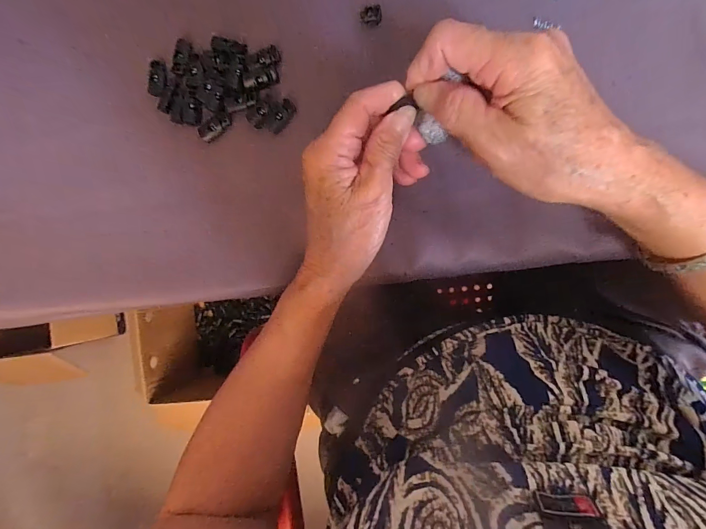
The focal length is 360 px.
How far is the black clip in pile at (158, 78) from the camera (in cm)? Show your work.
Edge pixels: (158, 59), (157, 97)
Physical span ≈ 3.3 cm
Apparent span = √((158 - 157)² + (97 - 59)²) = 38 px
Distance from the camera = focal length × physical span / apparent span = 360 × 3.3 / 38 = 31.3 cm
